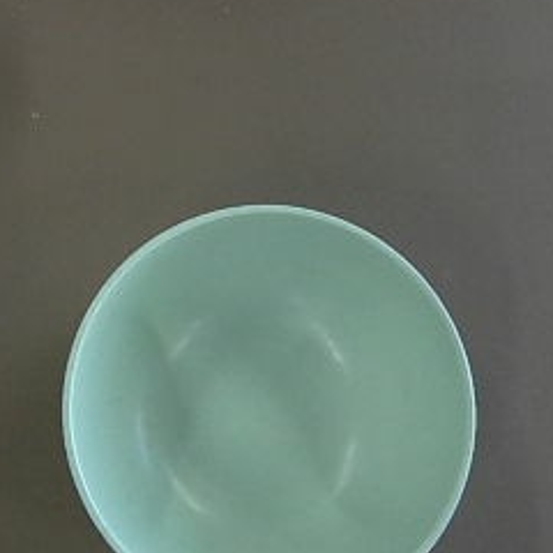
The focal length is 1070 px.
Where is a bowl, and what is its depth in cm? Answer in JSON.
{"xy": [270, 413], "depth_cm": 39.8}
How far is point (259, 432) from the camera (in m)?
0.396
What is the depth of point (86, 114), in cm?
41.8
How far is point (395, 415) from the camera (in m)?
0.380
